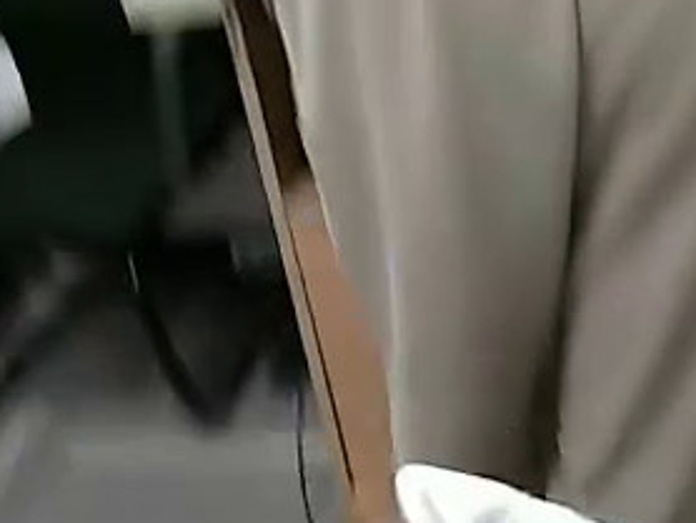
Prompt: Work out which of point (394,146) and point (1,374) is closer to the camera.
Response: Point (394,146)

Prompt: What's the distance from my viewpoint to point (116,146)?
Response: About 1.96 metres

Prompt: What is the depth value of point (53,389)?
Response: About 2.23 metres

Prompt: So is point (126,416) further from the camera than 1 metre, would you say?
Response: Yes

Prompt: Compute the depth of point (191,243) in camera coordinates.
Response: About 2.11 metres

